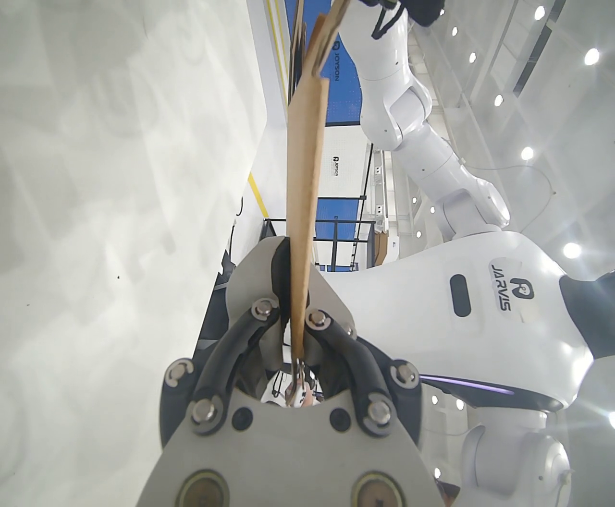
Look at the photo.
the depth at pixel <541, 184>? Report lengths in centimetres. Roughly 310.3 centimetres
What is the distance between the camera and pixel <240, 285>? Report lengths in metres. Roughly 0.108 metres
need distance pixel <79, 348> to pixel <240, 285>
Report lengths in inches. Roughly 6.7 inches
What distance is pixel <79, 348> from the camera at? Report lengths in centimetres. Roughly 17.3 centimetres
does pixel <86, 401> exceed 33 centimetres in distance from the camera Nope
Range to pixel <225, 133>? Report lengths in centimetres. Roughly 39.9 centimetres
